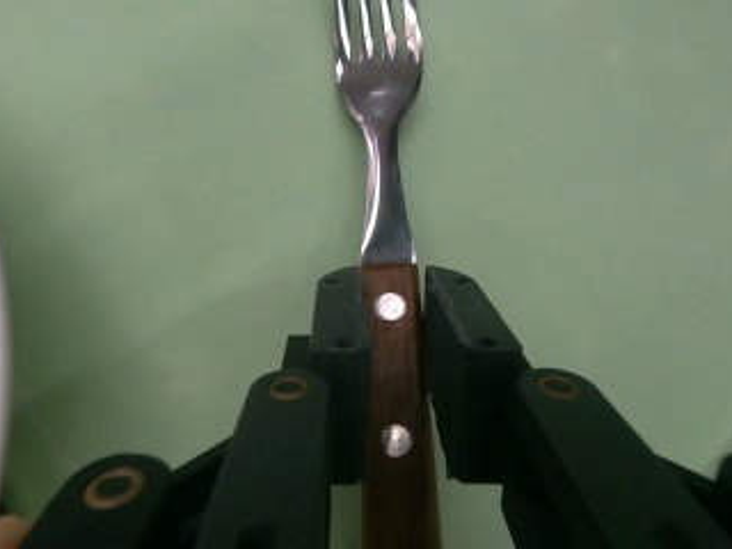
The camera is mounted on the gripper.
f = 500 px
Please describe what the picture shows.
The picture shows a metal fork with a riveted brown wooden handle positioned between the dark jaws of a gripper, against a plain green surface.
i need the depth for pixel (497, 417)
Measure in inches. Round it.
3 in
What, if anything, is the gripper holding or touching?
The gripper's jaws are closed around the brown handle of a fork.
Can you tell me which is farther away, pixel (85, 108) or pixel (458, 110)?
Pixel (458, 110)
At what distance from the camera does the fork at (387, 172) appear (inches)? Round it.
5 in
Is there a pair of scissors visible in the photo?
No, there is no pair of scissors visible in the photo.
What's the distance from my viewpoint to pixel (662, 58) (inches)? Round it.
7 in
